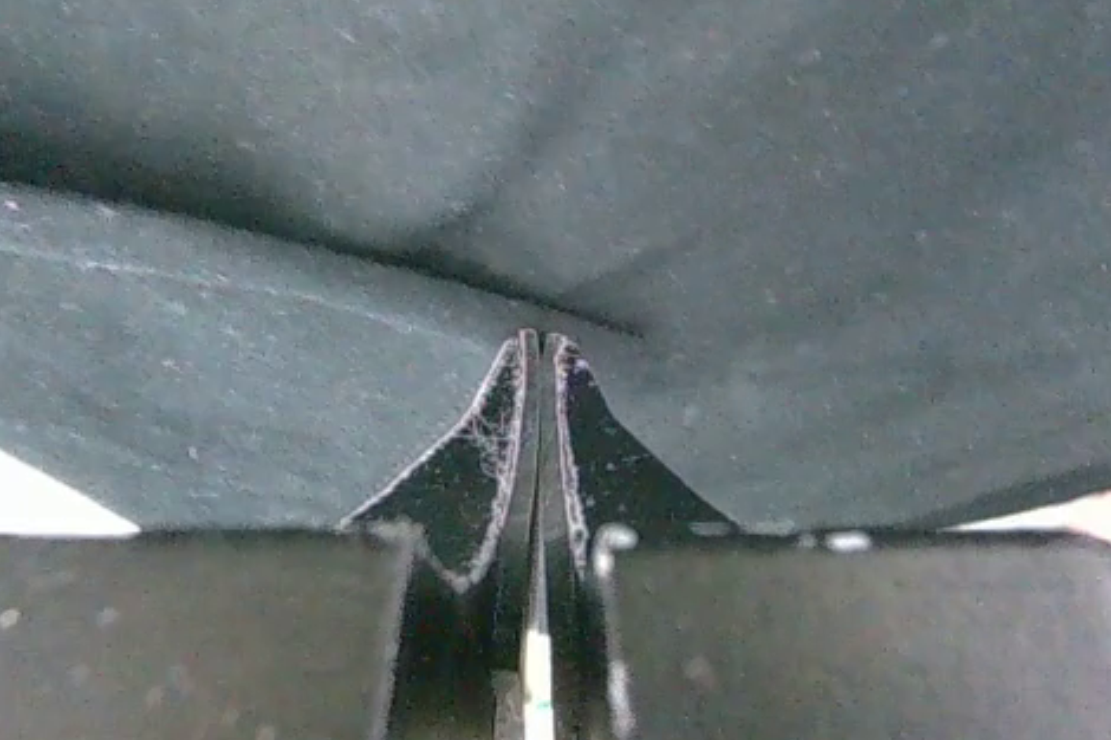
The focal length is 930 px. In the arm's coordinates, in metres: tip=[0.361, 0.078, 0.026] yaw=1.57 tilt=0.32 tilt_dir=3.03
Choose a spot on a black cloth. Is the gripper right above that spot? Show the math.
Black cloth: at (823, 41)
Going straight down, the gripper lands at: (538, 318)
Offset right in the image: about 0.042 m
Offset up in the image: about 0.050 m
Image right, in the arm's axes = (cos(yaw), sin(yaw)) = (cos(1.57), sin(1.57)) = (0.001, 1.000)
Image up, in the arm's axes = (-sin(yaw), cos(yaw)) = (-1.000, 0.001)
Move = offset right * image right + offset up * image up = 0.042 * (0.001, 1.000) + 0.050 * (-1.000, 0.001) = (-0.050, 0.042) m
New position = tip + move = (0.361, 0.078) + (-0.050, 0.042) = (0.311, 0.120) m
Distance to move = sqrt((-0.050)^2 + 0.042^2) = 0.065 m
Lined up (within 0.02 m)? 0.065 >= 0.02, so no
